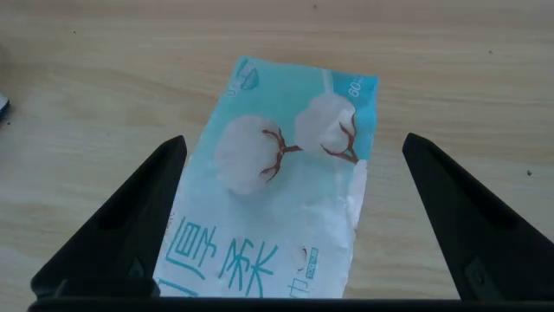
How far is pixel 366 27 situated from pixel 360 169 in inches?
8.76

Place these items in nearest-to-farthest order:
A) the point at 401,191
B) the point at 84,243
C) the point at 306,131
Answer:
the point at 84,243 → the point at 306,131 → the point at 401,191

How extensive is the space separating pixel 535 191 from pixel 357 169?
17.0 centimetres

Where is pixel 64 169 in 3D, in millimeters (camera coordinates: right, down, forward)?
(-192, 11, 258)

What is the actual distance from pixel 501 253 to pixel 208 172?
0.484ft

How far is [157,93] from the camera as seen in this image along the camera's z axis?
29.5 cm

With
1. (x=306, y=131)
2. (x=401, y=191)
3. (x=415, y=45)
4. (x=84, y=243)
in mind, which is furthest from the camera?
(x=415, y=45)

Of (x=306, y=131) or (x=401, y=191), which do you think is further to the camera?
(x=401, y=191)

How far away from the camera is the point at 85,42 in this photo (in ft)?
1.120

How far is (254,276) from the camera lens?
0.490 feet

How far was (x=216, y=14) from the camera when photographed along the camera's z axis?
34.9 centimetres

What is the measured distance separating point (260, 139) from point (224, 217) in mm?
54

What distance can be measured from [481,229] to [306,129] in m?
0.120

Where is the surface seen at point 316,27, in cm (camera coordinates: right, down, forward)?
(4.8, -15.2, 33.1)

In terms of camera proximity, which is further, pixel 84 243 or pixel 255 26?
pixel 255 26

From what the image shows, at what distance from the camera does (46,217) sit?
9.34 inches

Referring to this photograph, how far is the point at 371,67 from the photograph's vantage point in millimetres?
301

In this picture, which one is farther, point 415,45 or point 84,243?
point 415,45

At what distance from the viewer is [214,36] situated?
13.01 inches

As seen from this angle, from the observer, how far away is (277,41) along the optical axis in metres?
0.322

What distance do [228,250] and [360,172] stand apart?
94 mm

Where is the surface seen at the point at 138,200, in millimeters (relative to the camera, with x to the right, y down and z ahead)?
(-41, 13, 86)

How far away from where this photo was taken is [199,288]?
0.150m
